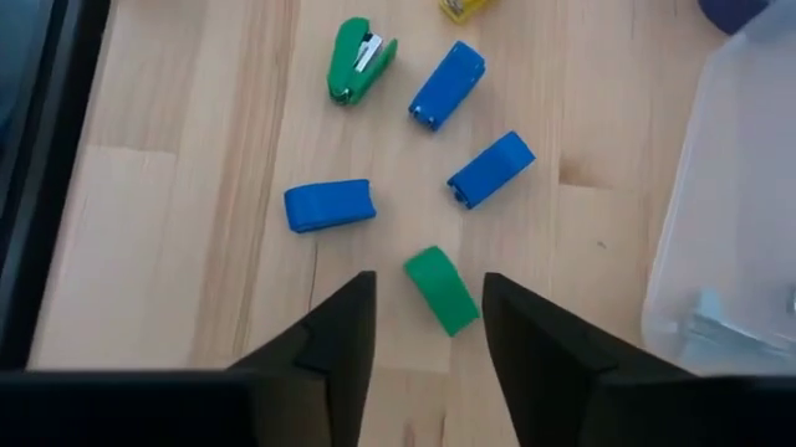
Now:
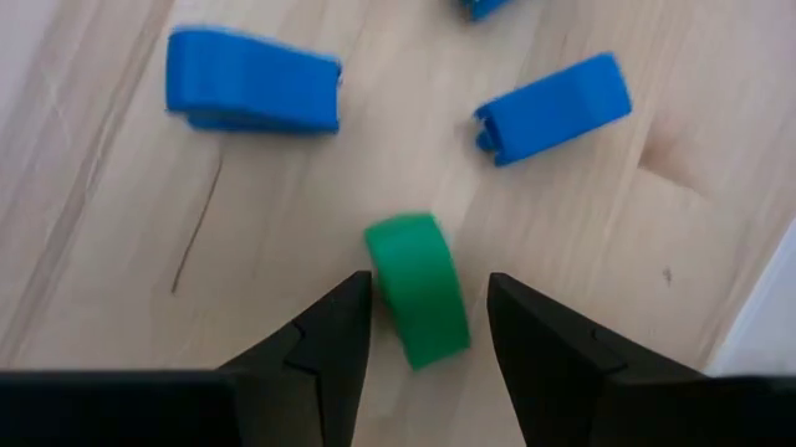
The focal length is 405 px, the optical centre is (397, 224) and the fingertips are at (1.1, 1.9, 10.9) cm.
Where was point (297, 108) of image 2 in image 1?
[353, 210]
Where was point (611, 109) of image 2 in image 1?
[521, 163]
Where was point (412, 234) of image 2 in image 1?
[429, 259]
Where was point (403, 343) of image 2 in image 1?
[441, 322]
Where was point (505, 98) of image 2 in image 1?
[461, 172]
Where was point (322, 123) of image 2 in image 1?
[367, 213]
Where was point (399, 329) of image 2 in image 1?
[436, 313]
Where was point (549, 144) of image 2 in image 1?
[491, 191]
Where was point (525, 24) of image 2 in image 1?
[465, 123]
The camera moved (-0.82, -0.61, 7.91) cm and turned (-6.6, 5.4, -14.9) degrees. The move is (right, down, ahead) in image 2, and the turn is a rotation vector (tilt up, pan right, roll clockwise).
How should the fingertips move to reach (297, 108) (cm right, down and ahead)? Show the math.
In image 1: (353, 210)
Lens distortion: small
With the camera's turn undone = (353, 210) rotated by (6.6, -5.4, 14.9) degrees = (325, 147)
Parallax in y = 147 - 108 = 39 px
Pixels from centre = 147 - 224 = -77 px
Depth = (focal length · move down - pixels from centre · move ahead) / parallax = (405 · (-0.61) - (-77) · 7.91) / 39 = (-247.05 - (-609.07)) / 39 = 362.02 / 39 = 9.3 cm
Right of the camera = (x - centre x) · depth / focal length = (297 - 397) · 9.3 / 405 = -2.3 cm
Down from the camera = (y - centre y) · depth / focal length = (108 - 224) · 9.3 / 405 = -2.7 cm
Offset = (right, down, depth) - fingertips = (-2.3, -2.7, 9.3) - (1.1, 1.9, 10.9) = (-3.4, -4.6, -1.6) cm
Between the fingers? no
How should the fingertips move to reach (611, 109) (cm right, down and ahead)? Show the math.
In image 1: (521, 163)
Lens distortion: small
With the camera's turn undone = (521, 163) rotated by (6.6, -5.4, 14.9) degrees = (500, 146)
Parallax in x = 500 - 611 = -111 px
Pixels from centre = 500 - 397 = 103 px
Depth = (focal length · move right - pixels from centre · move ahead) / parallax = (405 · (-0.82) - 103 · 7.91) / (-111) = (-332.1 - 814.73) / (-111) = -1146.83 / (-111) = 10.3 cm
Right of the camera = (x - centre x) · depth / focal length = (611 - 397) · 10.3 / 405 = 5.4 cm
Down from the camera = (y - centre y) · depth / focal length = (109 - 224) · 10.3 / 405 = -2.9 cm
Offset = (right, down, depth) - fingertips = (5.4, -2.9, 10.3) - (1.1, 1.9, 10.9) = (4.3, -4.8, -0.6) cm
Between the fingers? no
